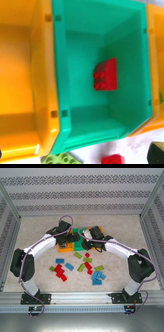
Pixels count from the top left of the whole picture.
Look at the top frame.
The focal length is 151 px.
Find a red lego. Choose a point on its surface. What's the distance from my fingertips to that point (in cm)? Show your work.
Where the fingertips would meet: at (73, 148), depth ≈ 9.4 cm
Red lego: at (105, 74), depth ≈ 21.7 cm
Forward = object depth - fingertip depth = 21.7 - 9.4 = 12.3 cm
Right of the fingertips ≈ 4.7 cm
Down from the fingertips ≈ -6.1 cm
Total distance = √(forward² + right² + down²) = √(12.3² + 4.7² + (-6.1)²) = 14.5 cm
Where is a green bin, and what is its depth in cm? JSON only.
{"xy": [78, 96], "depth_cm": 23.2}
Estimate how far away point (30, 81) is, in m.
0.204
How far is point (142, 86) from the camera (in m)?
0.188
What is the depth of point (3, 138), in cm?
17.8
